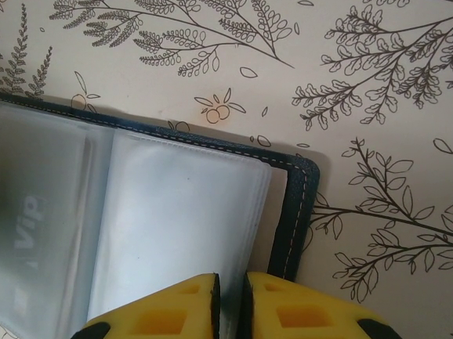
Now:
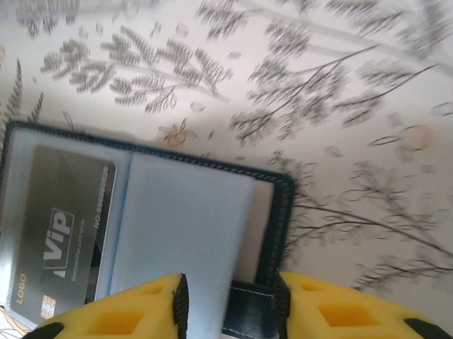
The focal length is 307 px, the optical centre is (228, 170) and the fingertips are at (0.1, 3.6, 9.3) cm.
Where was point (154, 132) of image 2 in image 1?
[188, 104]
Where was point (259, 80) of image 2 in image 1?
[339, 40]
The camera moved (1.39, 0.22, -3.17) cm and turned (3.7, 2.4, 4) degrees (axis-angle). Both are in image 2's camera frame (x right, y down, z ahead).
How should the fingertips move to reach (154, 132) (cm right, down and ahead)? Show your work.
Same point in image 1: (188, 104)
Lens distortion: small
With the camera's turn undone = (188, 104) rotated by (-3.7, -2.4, -4) degrees = (172, 127)
Disparity in x = 172 - 154 = 18 px
Pixels from centre = 172 - 228 = -56 px
Depth = (focal length × move right - pixels from centre × move ahead) / disparity = (307 × 1.39 - (-56) × (-3.17)) / 18 = (426.73 - 177.52) / 18 = 249.21 / 18 = 13.8 cm
Right of the camera = (x - centre x) × depth / focal length = (154 - 228) × 13.8 / 307 = -3.3 cm
Down from the camera = (y - centre y) × depth / focal length = (132 - 170) × 13.8 / 307 = -1.7 cm
From the fingertips = (right, down, depth) - fingertips = (-3.3, -1.7, 13.8) - (0.1, 3.6, 9.3) = (-3.4, -5.3, 4.5) cm
Would the fingertips close on that exact spot? no
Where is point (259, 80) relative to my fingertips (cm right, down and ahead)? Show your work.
Same point in image 1: (339, 40)
Lens distortion: small
With the camera's turn undone = (339, 40) rotated by (-3.7, -2.4, -4) degrees = (314, 58)
Disparity in x = 314 - 259 = 55 px
Pixels from centre = 314 - 228 = 86 px
Depth = (focal length × move right - pixels from centre × move ahead) / disparity = (307 × 1.39 - 86 × (-3.17)) / 55 = (426.73 - (-272.62)) / 55 = 699.35 / 55 = 12.7 cm
Right of the camera = (x - centre x) × depth / focal length = (259 - 228) × 12.7 / 307 = 1.3 cm
Down from the camera = (y - centre y) × depth / focal length = (80 - 170) × 12.7 / 307 = -3.7 cm
From the fingertips = (right, down, depth) - fingertips = (1.3, -3.7, 12.7) - (0.1, 3.6, 9.3) = (1.2, -7.3, 3.4) cm
Would the fingertips close on that exact spot? no
